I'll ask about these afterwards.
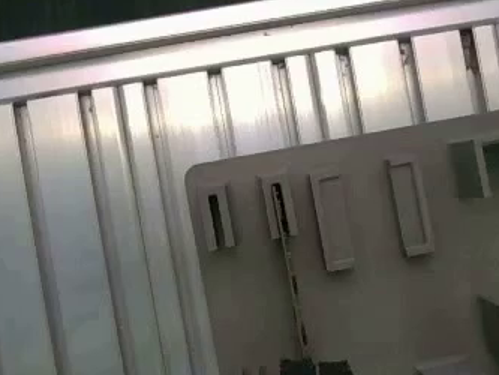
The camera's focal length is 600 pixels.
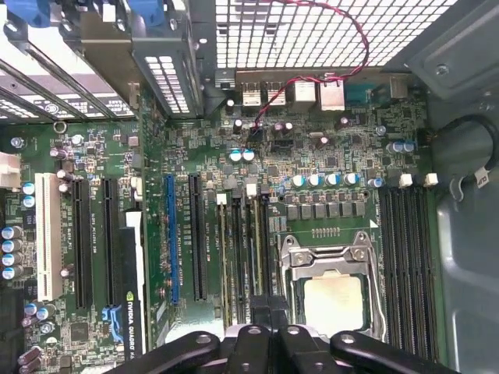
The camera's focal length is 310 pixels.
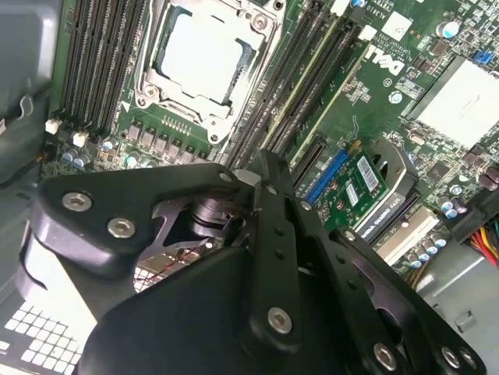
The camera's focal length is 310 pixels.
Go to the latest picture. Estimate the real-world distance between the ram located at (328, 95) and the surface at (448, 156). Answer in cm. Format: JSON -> {"answer_cm": 9.7}
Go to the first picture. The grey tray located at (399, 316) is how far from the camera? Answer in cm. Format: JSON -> {"answer_cm": 35.5}
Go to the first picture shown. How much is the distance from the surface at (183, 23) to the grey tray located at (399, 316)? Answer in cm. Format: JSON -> {"answer_cm": 22.0}
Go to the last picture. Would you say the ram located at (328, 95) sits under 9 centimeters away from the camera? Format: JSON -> {"answer": false}
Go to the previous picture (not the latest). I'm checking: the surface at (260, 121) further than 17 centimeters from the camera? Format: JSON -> {"answer": true}
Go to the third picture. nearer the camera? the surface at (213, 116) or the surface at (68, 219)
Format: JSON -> {"answer": "surface at (68, 219)"}
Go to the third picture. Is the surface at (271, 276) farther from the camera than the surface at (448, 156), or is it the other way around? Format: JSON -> {"answer": "surface at (448, 156)"}
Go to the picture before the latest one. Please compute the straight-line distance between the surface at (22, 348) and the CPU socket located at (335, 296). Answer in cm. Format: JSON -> {"answer_cm": 22.0}
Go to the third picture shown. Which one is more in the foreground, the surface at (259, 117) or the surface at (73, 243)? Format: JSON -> {"answer": "surface at (73, 243)"}
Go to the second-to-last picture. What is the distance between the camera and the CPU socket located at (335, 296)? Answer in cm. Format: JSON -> {"answer_cm": 22.5}
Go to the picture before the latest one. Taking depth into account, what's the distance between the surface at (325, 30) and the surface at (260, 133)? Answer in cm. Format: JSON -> {"answer_cm": 8.4}
